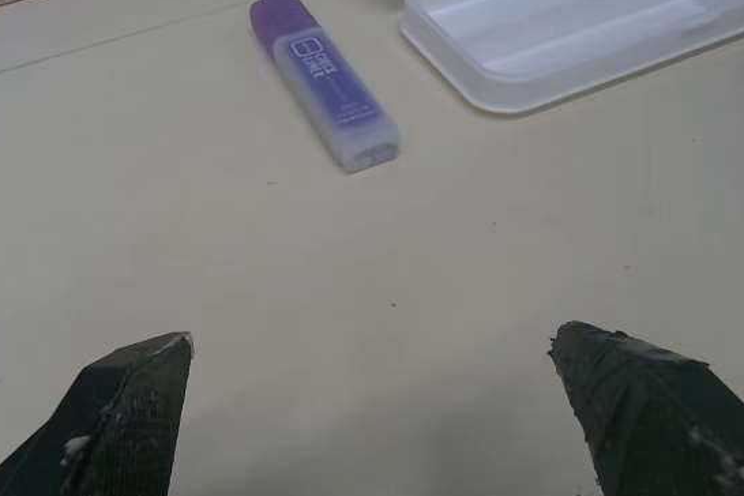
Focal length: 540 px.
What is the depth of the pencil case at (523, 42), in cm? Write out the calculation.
Physical size ≈ 13.2 cm
Edge pixels: (412, 42), (718, 42)
Size in the image = 718 - 412 = 306 px
Distance from the camera = focal length * physical size / size in the image = 540 * 13.2 / 306 = 23.3 cm
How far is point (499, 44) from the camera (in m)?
0.244
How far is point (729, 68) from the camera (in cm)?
22.3
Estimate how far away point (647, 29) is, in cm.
24.2
